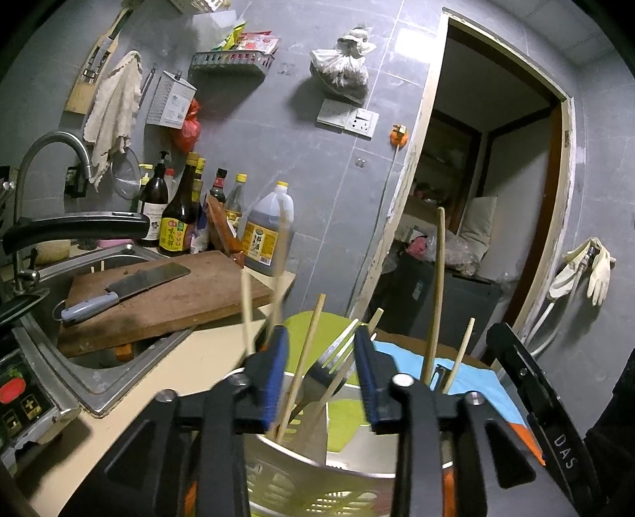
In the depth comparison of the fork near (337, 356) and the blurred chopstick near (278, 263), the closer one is the fork.
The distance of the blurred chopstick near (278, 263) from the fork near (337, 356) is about fifty-two centimetres.
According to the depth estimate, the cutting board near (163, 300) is thirty-three centimetres from the camera.
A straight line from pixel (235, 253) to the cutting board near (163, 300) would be twenty-nine centimetres long.
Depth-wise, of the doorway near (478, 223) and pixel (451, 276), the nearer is pixel (451, 276).
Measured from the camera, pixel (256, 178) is seventy-one centimetres away.
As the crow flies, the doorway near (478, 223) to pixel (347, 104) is one hundred thirty-four centimetres.
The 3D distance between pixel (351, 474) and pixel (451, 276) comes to one hundred seventeen centimetres.
